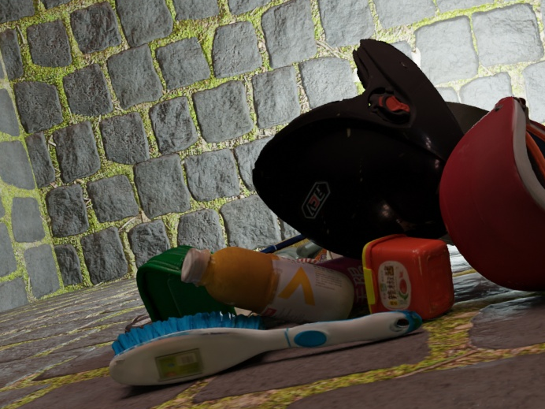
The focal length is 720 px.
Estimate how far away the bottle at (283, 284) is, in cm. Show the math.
Edges: (181, 275), (364, 295)
Physical size ≈ 20.1 cm
Size in pixels = √((364 − 181)² + (295 − 275)²) = 184 px
Distance = focal length × physical size / size in pixels = 720 × 20.1 / 184 = 78.7 cm
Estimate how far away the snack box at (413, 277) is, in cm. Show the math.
Edges: (363, 276), (452, 276)
Physical size ≈ 9.5 cm
Size in pixels = 452 − 363 = 89 px
Distance = focal length × physical size / size in pixels = 720 × 9.5 / 89 = 76.9 cm
